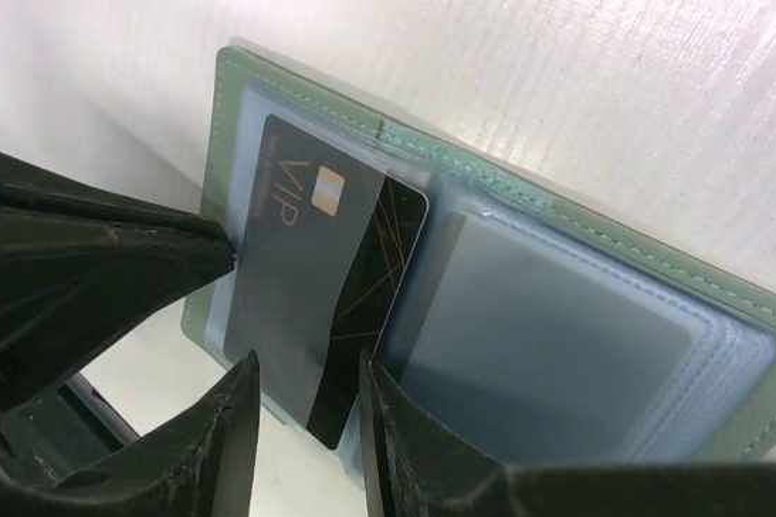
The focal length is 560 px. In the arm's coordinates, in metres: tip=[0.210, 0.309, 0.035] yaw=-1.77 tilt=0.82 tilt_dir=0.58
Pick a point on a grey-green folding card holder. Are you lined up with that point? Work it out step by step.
Grey-green folding card holder: pixel (508, 252)
Where the gripper would land if lowered straight down: (342, 352)
Offset right in the image ≈ 0.047 m
Offset up in the image ≈ 0.037 m
Image right, in the arm's axes = (cos(yaw), sin(yaw)) = (cos(-1.77), sin(-1.77)) = (-0.198, -0.980)
Image up, in the arm's axes = (-sin(yaw), cos(yaw)) = (0.980, -0.198)
Move = offset right * image right + offset up * image up = 0.047 * (-0.198, -0.980) + 0.037 * (0.980, -0.198) = (0.027, -0.053) m
Goal = tip + move = (0.210, 0.309) + (0.027, -0.053) = (0.237, 0.256) m
Distance to move = sqrt(0.027^2 + (-0.053)^2) = 0.059 m
Lined up (within 0.02 m)? 0.059 >= 0.02, so no
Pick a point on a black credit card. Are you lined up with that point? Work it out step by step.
Black credit card: pixel (332, 225)
Where the gripper would land if lowered straight down: (342, 352)
Offset right in the image ≈ -0.002 m
Offset up in the image ≈ 0.036 m
Image right, in the arm's axes = (cos(yaw), sin(yaw)) = (cos(-1.77), sin(-1.77)) = (-0.198, -0.980)
Image up, in the arm's axes = (-sin(yaw), cos(yaw)) = (0.980, -0.198)
Move = offset right * image right + offset up * image up = -0.002 * (-0.198, -0.980) + 0.036 * (0.980, -0.198) = (0.036, -0.005) m
Goal = tip + move = (0.210, 0.309) + (0.036, -0.005) = (0.246, 0.304) m
Distance to move = sqrt(0.036^2 + (-0.005)^2) = 0.036 m
Lined up (within 0.02 m)? 0.036 >= 0.02, so no
